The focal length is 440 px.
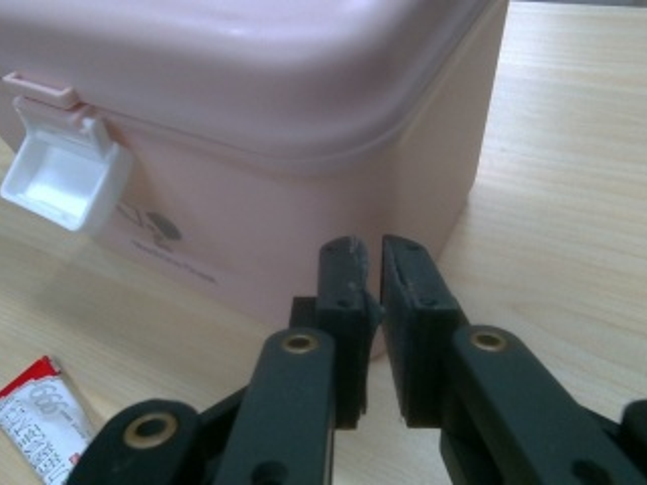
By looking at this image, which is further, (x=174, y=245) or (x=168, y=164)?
(x=174, y=245)

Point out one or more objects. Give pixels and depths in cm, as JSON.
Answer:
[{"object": "tube", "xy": [37, 415], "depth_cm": 19.4}]

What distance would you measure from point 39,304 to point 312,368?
0.256 metres

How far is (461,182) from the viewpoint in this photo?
222 mm

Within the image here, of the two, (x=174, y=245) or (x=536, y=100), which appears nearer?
(x=174, y=245)

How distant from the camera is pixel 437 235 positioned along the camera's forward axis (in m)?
0.209

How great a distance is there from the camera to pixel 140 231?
0.210 metres

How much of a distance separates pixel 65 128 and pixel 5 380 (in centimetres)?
16.2

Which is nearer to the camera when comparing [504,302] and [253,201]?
[253,201]

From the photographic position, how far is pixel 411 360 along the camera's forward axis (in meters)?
0.076

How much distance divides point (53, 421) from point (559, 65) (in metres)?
0.401

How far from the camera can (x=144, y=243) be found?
0.730ft

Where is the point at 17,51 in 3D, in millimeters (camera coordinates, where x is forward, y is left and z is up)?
(138, 96, 60)

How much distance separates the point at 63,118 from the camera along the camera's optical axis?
5.38 inches

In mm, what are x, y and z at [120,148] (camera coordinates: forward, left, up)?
(141, 65, 30)

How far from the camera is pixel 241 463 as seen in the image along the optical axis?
4.7 centimetres

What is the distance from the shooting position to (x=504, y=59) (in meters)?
0.355

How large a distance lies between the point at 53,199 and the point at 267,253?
0.245 ft
